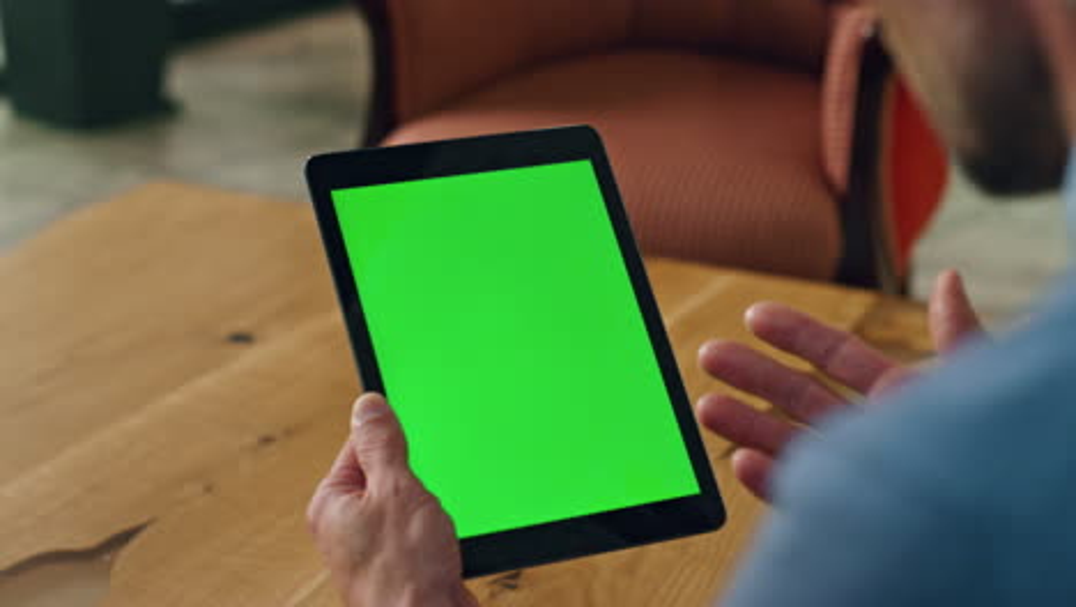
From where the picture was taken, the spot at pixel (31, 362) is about 1.54 m away.
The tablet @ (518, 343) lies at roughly 1.30 m from the camera.
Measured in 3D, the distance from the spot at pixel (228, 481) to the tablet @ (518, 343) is 0.22 m.
